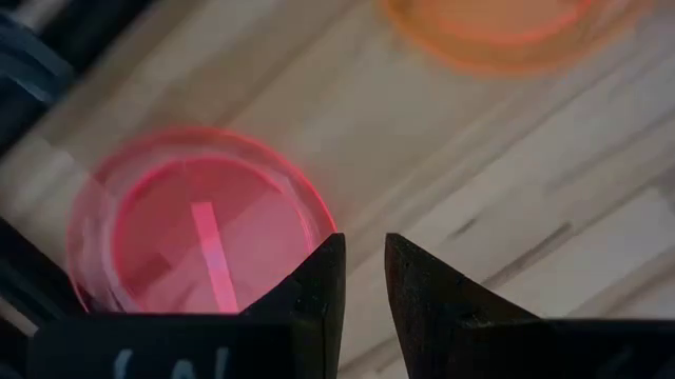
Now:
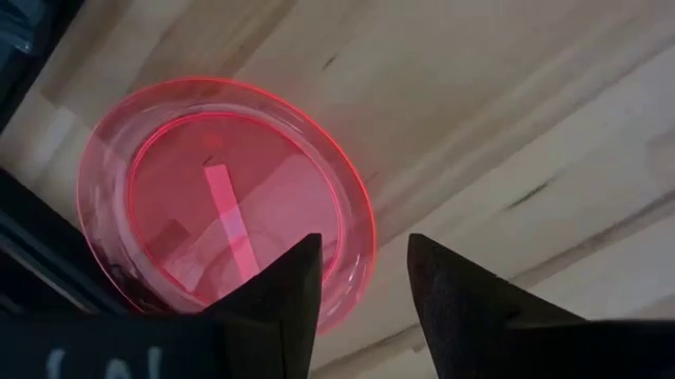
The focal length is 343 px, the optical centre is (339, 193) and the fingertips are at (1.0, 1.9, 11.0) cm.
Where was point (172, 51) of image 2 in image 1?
[172, 105]
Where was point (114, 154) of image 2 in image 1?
[107, 192]
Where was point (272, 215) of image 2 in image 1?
[249, 246]
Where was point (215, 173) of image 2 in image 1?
[201, 208]
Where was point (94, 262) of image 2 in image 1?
[73, 295]
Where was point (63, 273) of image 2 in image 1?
[41, 306]
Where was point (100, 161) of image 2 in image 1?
[93, 199]
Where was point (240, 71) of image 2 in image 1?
[231, 124]
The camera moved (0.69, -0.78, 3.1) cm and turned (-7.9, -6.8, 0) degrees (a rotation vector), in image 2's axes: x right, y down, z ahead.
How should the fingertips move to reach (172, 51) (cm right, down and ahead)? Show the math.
In image 1: (172, 105)
Lens distortion: small
With the camera's turn undone = (172, 105) rotated by (7.9, 6.8, 0) degrees = (214, 58)
Shift in x = 214 - 172 = 42 px
Pixels from centre = 214 - 339 = -125 px
Depth = (focal length * move right - pixels from centre * move ahead) / shift = (343 * 0.69 - (-125) * 3.1) / 42 = (236.67 - (-387.5)) / 42 = 624.17 / 42 = 14.9 cm
Right of the camera ≈ -7.4 cm
Down from the camera ≈ -6.3 cm
From the fingertips = (right, down, depth) - fingertips = (-7.4, -6.3, 14.9) - (1.0, 1.9, 11.0) = (-8.4, -8.2, 3.9) cm
Between the fingers? no
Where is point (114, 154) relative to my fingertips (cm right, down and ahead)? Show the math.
In image 1: (107, 192)
Lens distortion: small
With the camera's turn undone = (107, 192) rotated by (7.9, 6.8, 0) degrees = (160, 146)
Shift in x = 160 - 114 = 46 px
Pixels from centre = 160 - 339 = -179 px
Depth = (focal length * move right - pixels from centre * move ahead) / shift = (343 * 0.69 - (-179) * 3.1) / 46 = (236.67 - (-554.9)) / 46 = 791.57 / 46 = 17.2 cm
Right of the camera = (x - centre x) * depth / focal length = (114 - 339) * 17.2 / 343 = -11.3 cm
Down from the camera = (y - centre y) * depth / focal length = (154 - 193) * 17.2 / 343 = -2.0 cm
From the fingertips = (right, down, depth) - fingertips = (-11.3, -2.0, 17.2) - (1.0, 1.9, 11.0) = (-12.3, -3.9, 6.2) cm
Between the fingers? no
